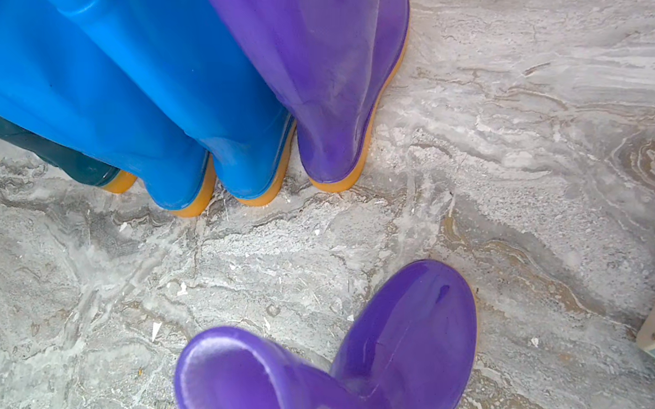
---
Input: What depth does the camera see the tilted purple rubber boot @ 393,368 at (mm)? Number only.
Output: 269
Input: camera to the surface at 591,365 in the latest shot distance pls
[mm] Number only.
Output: 302
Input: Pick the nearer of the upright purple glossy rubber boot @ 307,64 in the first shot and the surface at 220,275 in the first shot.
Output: upright purple glossy rubber boot @ 307,64 in the first shot
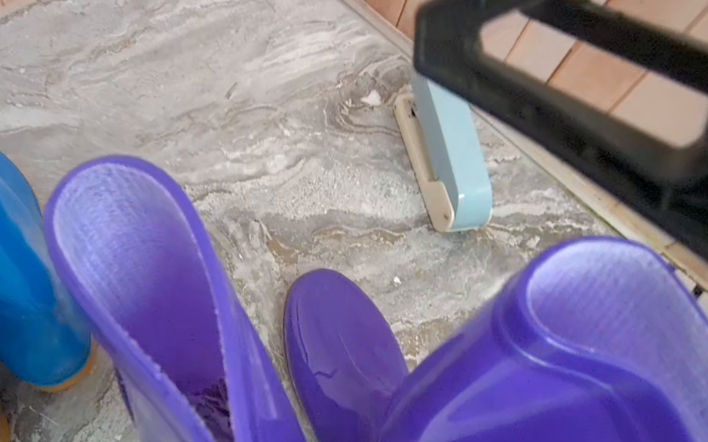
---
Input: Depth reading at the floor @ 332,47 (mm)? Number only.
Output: 571
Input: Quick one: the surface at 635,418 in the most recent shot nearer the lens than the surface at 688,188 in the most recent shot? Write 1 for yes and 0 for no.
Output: 0
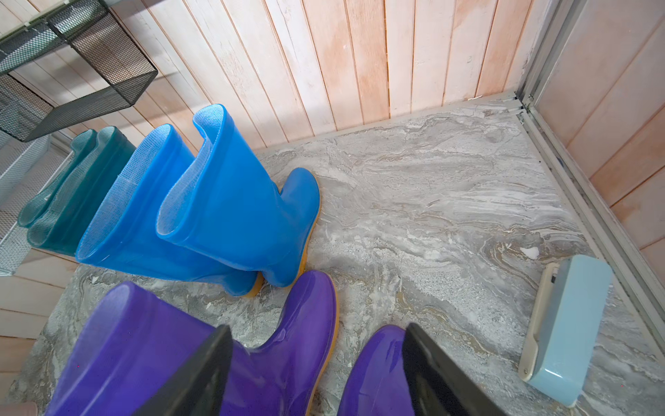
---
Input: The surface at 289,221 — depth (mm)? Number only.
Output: 383
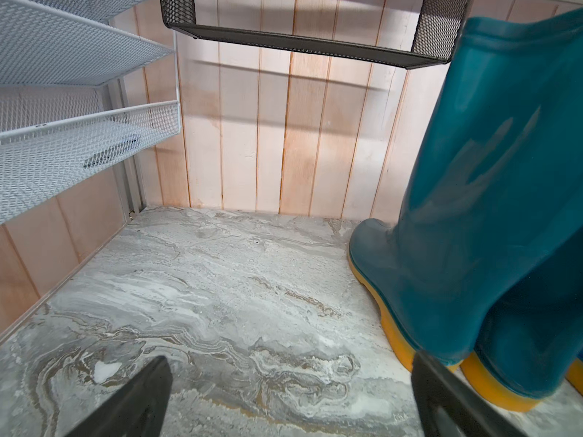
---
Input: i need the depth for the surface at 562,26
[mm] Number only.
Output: 151
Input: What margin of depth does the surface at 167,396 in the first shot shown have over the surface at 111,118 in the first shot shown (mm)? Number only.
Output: 71
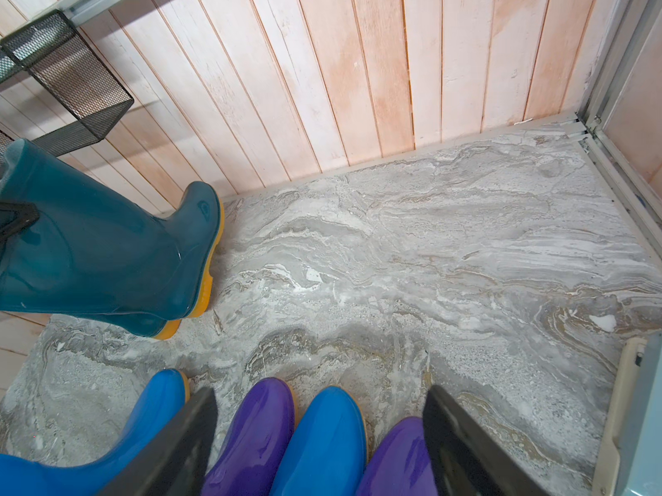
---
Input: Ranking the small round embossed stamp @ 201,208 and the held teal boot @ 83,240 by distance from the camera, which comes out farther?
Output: small round embossed stamp
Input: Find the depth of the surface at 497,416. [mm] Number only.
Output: 299
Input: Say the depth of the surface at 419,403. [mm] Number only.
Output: 327
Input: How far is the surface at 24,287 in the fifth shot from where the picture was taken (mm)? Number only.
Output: 271
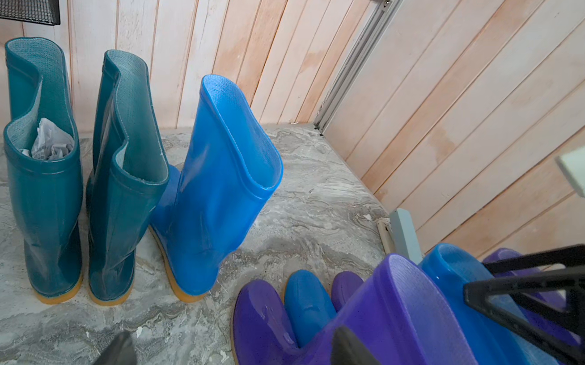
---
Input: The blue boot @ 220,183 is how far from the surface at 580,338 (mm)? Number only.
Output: 293
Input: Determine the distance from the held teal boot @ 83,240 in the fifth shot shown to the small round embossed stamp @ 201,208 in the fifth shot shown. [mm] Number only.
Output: 188
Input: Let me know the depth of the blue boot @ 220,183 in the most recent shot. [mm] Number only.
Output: 295
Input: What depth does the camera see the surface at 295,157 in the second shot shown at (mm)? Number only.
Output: 492
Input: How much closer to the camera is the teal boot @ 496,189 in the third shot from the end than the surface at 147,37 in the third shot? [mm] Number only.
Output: 310
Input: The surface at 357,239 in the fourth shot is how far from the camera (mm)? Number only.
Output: 361
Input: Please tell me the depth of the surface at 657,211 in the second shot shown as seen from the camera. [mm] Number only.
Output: 111
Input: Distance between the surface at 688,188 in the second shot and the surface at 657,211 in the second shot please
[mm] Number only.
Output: 6
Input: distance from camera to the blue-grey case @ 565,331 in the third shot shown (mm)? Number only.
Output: 247
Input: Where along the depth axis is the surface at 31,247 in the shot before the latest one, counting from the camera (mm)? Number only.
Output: 275
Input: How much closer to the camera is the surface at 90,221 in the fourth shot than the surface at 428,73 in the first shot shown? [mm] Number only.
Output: 75
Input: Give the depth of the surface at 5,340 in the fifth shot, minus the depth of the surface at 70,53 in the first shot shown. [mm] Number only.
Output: 383
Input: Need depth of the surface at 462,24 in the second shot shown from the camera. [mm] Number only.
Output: 127
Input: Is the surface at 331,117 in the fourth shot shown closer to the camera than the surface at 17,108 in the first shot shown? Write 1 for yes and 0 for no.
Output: 0
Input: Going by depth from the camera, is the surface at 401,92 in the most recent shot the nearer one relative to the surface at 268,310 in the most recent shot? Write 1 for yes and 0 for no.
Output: 0
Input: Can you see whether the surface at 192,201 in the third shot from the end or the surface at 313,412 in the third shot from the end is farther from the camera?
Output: surface at 192,201 in the third shot from the end
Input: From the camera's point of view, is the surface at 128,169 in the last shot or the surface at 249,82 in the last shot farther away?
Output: surface at 249,82 in the last shot
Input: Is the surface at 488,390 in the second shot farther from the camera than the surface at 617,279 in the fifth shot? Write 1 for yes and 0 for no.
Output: 0
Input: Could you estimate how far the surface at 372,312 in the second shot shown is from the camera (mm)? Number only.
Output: 399
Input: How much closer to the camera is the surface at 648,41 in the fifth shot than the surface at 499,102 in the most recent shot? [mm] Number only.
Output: 330
